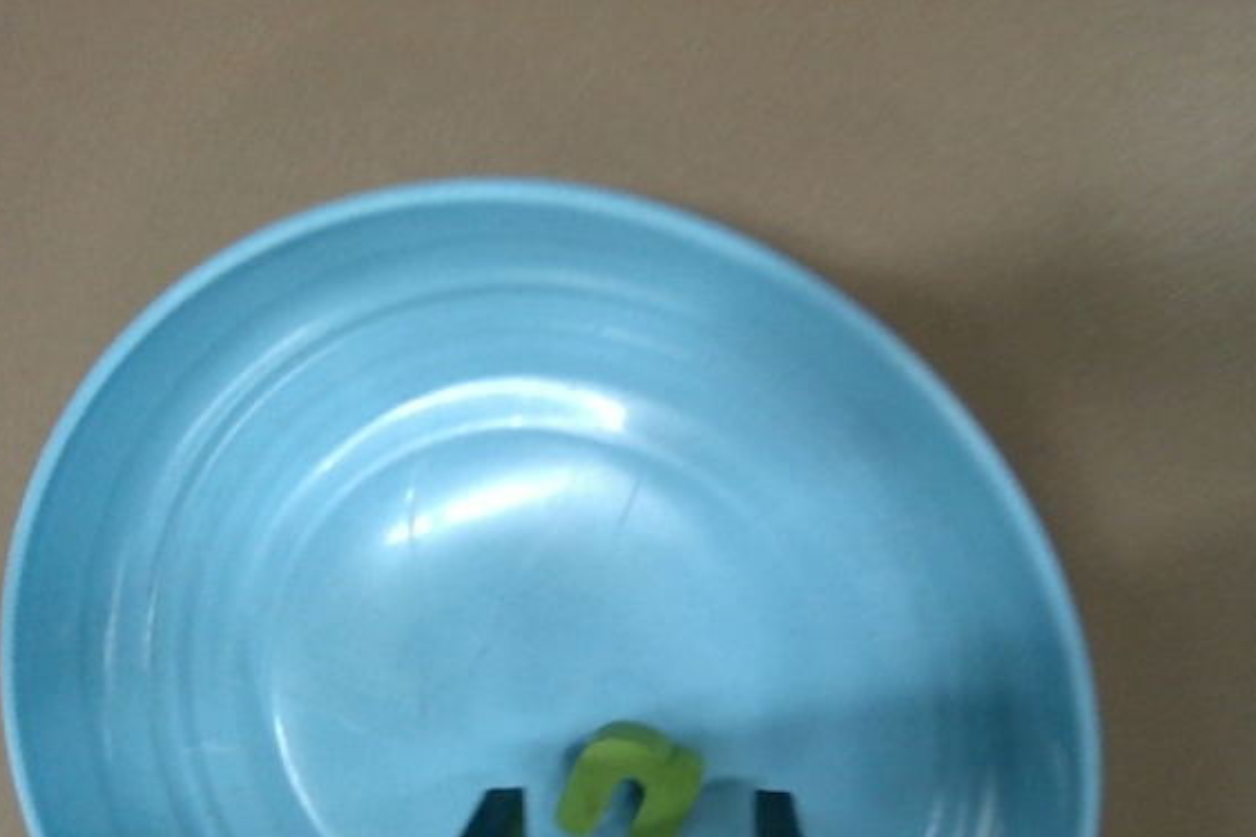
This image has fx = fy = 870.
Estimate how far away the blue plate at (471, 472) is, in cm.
15.2
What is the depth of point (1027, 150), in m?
0.142
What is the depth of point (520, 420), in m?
0.160
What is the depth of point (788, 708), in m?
0.162
